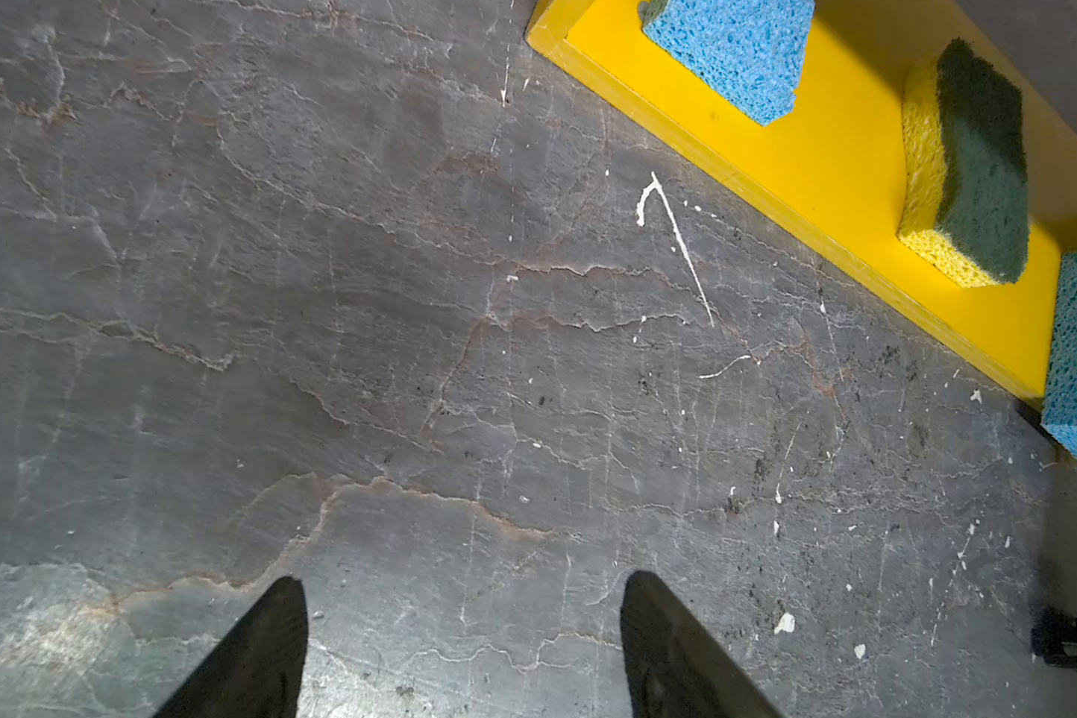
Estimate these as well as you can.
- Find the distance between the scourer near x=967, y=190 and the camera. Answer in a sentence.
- From the lens, the scourer near x=967, y=190 is about 25.2 cm away.
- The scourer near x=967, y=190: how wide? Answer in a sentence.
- The physical width of the scourer near x=967, y=190 comes out to 6.4 cm.
